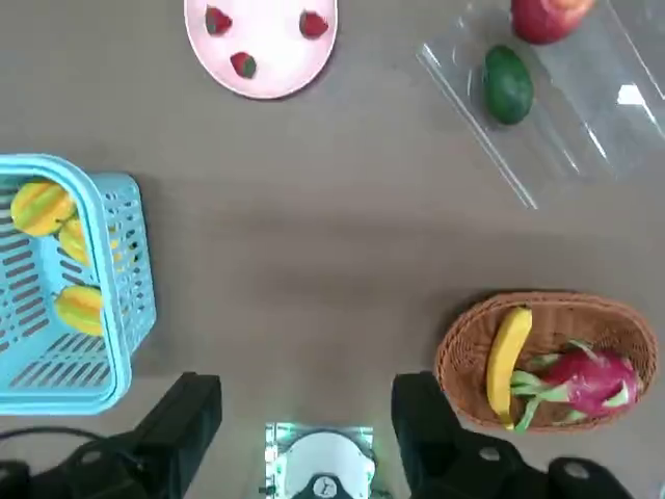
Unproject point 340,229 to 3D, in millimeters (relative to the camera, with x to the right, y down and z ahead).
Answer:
(7, -38, 622)

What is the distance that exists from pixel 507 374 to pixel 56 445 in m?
0.823

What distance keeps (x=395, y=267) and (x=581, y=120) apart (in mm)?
342

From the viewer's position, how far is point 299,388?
0.710 meters

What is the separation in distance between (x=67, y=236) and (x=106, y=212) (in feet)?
0.401

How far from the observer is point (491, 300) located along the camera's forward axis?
0.588 meters

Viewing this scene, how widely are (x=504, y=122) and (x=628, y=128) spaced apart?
0.216 meters

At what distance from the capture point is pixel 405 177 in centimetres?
59.8

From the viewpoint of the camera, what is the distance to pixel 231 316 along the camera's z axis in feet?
2.192

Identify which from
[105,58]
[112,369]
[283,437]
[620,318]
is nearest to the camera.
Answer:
[112,369]

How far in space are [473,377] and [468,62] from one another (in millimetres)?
496

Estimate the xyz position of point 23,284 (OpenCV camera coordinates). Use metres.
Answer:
(-0.471, 0.046, 0.600)

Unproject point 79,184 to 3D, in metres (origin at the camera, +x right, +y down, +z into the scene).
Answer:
(-0.274, -0.074, 0.426)

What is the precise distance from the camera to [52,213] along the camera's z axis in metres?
0.555

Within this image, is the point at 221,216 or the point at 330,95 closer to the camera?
the point at 330,95

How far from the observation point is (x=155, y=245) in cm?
63.2

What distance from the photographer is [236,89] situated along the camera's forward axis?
543 mm

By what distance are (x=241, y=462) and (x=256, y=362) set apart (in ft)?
0.733

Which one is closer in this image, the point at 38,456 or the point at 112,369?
the point at 112,369

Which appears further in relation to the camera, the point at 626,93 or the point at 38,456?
the point at 38,456

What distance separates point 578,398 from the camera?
60.2 centimetres

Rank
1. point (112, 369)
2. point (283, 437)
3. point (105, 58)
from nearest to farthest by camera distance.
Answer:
point (112, 369)
point (105, 58)
point (283, 437)

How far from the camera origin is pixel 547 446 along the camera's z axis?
2.459ft
